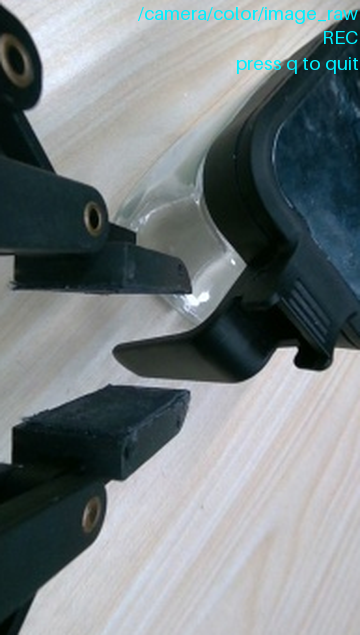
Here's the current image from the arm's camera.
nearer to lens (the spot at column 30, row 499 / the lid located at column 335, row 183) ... the spot at column 30, row 499
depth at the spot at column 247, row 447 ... 195 millimeters
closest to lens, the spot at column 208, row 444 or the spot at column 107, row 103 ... the spot at column 107, row 103
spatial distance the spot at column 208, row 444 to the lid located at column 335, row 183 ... 128 millimeters
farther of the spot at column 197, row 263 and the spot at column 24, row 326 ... the spot at column 197, row 263
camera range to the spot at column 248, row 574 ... 196 millimeters
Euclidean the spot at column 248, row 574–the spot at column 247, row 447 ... 61 millimeters
